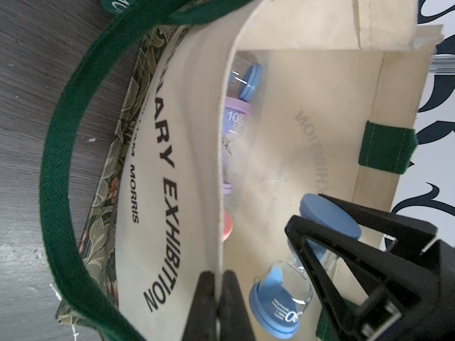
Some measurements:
<question>Can you see if the blue cap is left of the fingertips? Reply YES or NO.</question>
<answer>NO</answer>
<question>How far in front of the end effector tip, along its axis, is the blue cap in inches?</question>
<answer>2.9</answer>
